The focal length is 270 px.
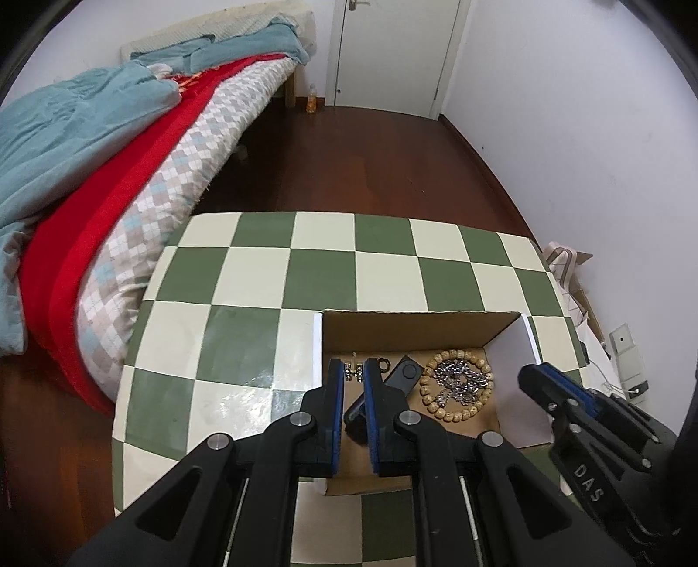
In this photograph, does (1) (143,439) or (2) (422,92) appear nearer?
(1) (143,439)

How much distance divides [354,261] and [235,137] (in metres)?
0.49

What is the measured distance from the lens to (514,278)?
12.11 inches

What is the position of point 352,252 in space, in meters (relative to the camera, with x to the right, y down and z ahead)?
(0.002, -0.049, 0.295)

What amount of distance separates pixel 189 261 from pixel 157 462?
0.22m

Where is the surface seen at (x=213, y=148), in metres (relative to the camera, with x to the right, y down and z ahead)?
(-0.281, -0.300, 0.432)

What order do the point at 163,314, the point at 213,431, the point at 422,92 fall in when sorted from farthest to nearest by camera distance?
the point at 422,92 > the point at 163,314 > the point at 213,431

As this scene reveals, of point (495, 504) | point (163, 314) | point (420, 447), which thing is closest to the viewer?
point (495, 504)

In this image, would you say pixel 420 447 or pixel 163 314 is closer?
pixel 420 447

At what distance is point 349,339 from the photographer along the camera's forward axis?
0.682 feet

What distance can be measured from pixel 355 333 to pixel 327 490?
0.375 feet

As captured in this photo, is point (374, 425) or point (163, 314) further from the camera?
point (163, 314)

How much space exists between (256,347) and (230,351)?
24mm

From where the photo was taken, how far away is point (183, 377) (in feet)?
0.65

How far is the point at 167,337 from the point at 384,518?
25.2 cm

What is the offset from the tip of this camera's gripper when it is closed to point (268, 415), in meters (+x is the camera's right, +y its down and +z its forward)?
(-0.067, 0.062, 0.063)

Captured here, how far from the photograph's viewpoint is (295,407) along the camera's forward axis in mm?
201

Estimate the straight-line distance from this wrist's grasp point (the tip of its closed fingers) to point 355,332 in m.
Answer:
0.07

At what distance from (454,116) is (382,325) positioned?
2.02 m

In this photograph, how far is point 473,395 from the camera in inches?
8.51

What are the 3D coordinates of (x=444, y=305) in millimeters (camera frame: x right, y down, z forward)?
(99, 10, 271)

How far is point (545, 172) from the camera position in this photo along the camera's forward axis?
81.6 cm

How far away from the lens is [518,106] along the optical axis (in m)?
0.87

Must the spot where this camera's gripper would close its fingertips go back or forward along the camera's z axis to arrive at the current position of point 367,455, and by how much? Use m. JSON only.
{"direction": "forward", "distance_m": 0.054}

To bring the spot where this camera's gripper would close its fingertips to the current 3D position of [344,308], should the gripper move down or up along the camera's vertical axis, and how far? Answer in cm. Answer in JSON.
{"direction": "up", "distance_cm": 2.3}

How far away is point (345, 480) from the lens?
17.0 cm

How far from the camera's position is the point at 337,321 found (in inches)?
7.26
